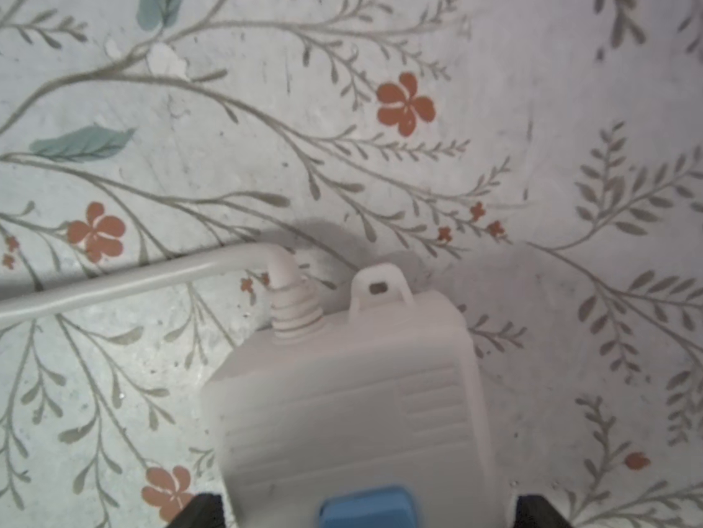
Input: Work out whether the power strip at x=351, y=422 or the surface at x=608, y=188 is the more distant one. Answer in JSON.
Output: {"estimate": "surface at x=608, y=188"}
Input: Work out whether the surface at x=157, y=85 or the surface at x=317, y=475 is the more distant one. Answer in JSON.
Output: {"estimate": "surface at x=157, y=85"}
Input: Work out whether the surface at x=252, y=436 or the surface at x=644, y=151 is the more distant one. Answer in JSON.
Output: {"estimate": "surface at x=644, y=151"}
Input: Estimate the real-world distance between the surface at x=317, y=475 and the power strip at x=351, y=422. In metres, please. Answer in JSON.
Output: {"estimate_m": 0.012}
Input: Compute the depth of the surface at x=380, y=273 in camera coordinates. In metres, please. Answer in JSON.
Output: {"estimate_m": 0.108}
